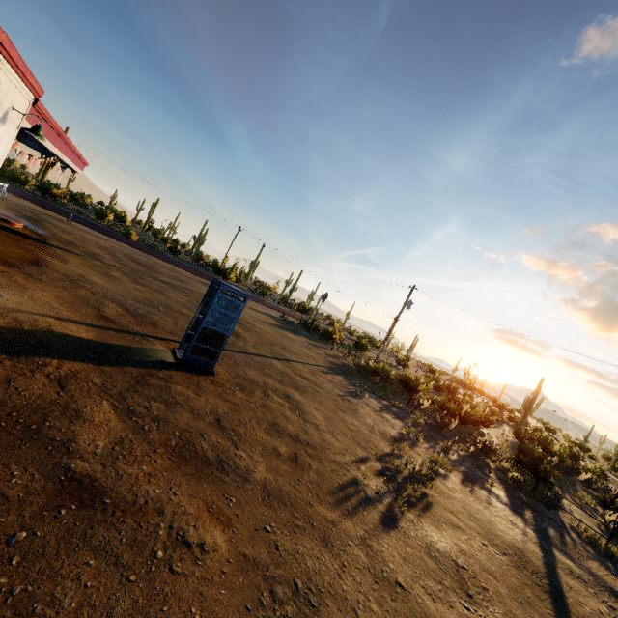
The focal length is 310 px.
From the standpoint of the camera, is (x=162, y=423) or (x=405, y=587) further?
(x=162, y=423)

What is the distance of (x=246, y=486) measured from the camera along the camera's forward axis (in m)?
5.49

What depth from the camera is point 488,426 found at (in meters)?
27.0

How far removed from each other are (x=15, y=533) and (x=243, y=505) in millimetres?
2854

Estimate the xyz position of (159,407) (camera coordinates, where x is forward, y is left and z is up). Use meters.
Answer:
(6.43, 3.10, -2.06)

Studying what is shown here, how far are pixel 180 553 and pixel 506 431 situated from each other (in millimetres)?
41892

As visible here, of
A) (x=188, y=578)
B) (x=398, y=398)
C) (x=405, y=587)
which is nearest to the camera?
(x=188, y=578)

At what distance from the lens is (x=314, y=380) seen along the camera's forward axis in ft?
49.6

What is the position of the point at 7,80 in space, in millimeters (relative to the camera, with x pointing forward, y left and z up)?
(6137, 5993, 4535)

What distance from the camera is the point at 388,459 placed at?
10.1 meters

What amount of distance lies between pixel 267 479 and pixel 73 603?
3508 millimetres

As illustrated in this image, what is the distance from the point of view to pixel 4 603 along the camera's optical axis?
255 centimetres

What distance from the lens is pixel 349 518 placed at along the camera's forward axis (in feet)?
19.9

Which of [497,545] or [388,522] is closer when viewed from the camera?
[388,522]

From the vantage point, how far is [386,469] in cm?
923

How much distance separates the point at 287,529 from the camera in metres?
4.96

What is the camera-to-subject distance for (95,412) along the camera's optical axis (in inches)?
209

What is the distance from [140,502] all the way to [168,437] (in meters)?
1.64

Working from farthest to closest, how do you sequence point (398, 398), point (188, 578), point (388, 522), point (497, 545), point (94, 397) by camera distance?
point (398, 398) → point (497, 545) → point (388, 522) → point (94, 397) → point (188, 578)

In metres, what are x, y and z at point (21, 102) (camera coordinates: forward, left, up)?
(7.15, 6.65, 4.77)

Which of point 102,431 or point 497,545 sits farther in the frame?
point 497,545

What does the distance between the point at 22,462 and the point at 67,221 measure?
26.5 metres

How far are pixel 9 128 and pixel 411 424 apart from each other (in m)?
18.4
